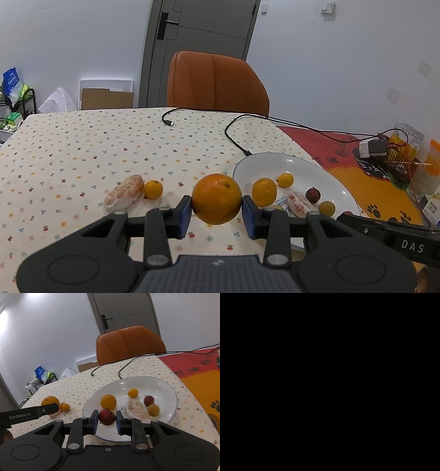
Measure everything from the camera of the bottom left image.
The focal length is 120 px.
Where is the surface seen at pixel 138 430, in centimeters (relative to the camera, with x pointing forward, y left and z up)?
(7.6, -2.0, -3.4)

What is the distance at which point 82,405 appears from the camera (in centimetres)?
34.2

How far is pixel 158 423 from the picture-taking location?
0.278 feet

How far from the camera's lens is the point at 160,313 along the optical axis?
4.225 ft

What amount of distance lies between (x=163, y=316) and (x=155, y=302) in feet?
0.866

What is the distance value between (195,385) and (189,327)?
34.71 inches

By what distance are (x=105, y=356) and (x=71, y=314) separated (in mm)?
1325

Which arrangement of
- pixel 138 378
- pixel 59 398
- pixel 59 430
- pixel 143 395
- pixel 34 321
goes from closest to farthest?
pixel 59 430
pixel 143 395
pixel 138 378
pixel 59 398
pixel 34 321

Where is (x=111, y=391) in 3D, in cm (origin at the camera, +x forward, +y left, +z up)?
(31.7, -0.2, -2.7)

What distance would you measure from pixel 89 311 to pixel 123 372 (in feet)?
4.775

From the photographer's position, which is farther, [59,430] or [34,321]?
[34,321]

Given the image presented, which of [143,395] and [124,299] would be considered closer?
[143,395]

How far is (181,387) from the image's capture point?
0.270 meters

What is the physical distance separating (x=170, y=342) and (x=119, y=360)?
1117 mm

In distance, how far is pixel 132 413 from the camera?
0.721ft

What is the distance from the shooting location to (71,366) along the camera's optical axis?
1.858 metres

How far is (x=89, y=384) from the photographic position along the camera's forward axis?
0.457m

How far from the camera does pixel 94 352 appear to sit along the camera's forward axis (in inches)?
69.25

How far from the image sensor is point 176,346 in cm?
120.1

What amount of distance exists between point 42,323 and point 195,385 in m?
2.080

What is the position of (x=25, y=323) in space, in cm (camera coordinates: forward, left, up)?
(146.7, 150.2, 107.0)

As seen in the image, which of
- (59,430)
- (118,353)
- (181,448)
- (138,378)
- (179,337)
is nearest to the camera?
(181,448)

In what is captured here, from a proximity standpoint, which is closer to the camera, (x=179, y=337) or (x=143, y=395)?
(x=143, y=395)
